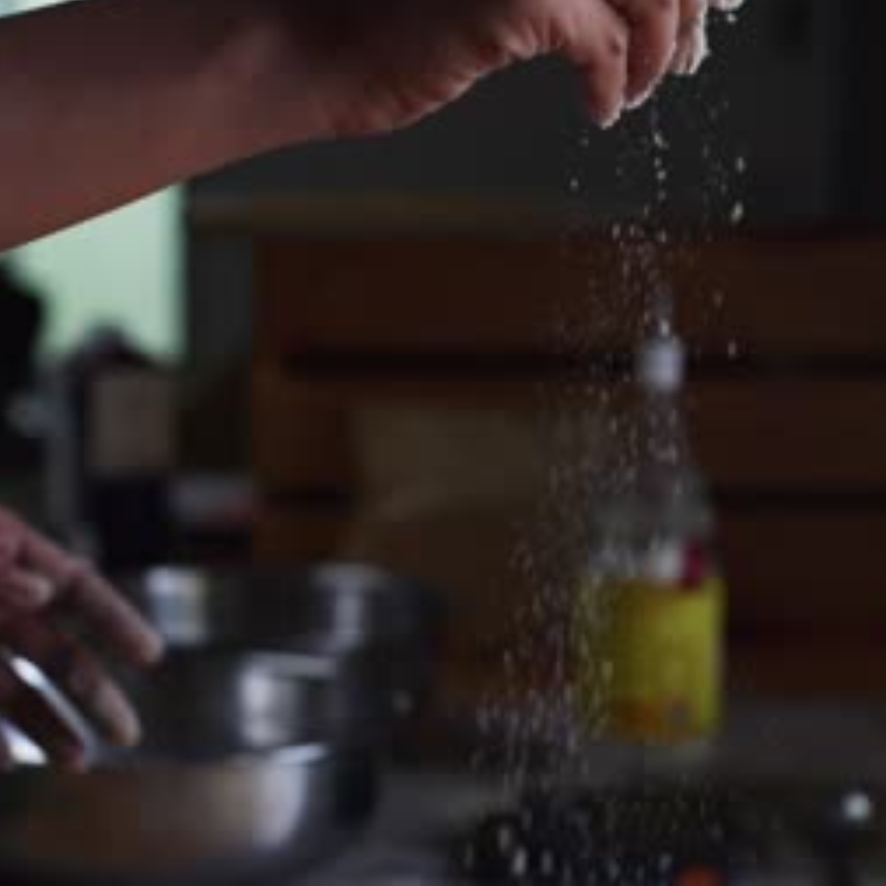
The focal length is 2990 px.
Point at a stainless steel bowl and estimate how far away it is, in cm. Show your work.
Pixel: (309, 625)
Opposite edges: (127, 576), (432, 663)
Apparent span = sqrt((432 - 127)**2 + (663 - 576)**2) = 317 px
Real span ~ 21.1 cm
Distance from the camera = focal length * real span / apparent span = 2990 * 21.1 / 317 = 199.0 cm
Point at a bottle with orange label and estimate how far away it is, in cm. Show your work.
Pixel: (656, 576)
Opposite edges: (656, 744), (663, 330)
Apparent span = sqrt((663 - 656)**2 + (744 - 330)**2) = 414 px
Real span ~ 26.3 cm
Distance from the camera = focal length * real span / apparent span = 2990 * 26.3 / 414 = 189.9 cm
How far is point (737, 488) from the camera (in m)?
2.415
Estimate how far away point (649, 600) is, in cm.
189.6
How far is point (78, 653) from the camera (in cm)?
165.3
